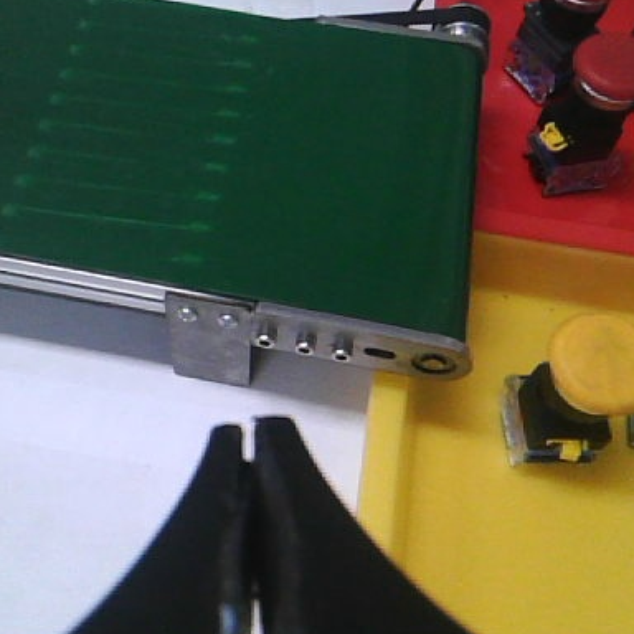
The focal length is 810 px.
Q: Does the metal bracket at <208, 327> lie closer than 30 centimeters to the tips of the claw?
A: yes
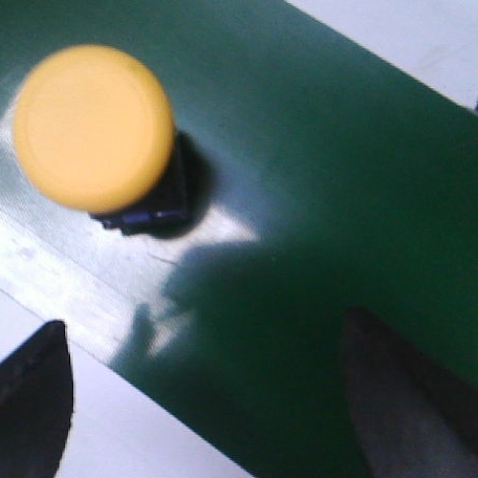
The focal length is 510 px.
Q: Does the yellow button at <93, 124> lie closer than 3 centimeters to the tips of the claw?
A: no
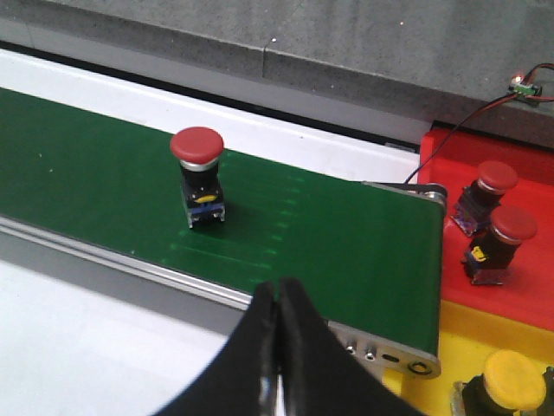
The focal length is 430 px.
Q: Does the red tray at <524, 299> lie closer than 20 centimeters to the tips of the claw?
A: no
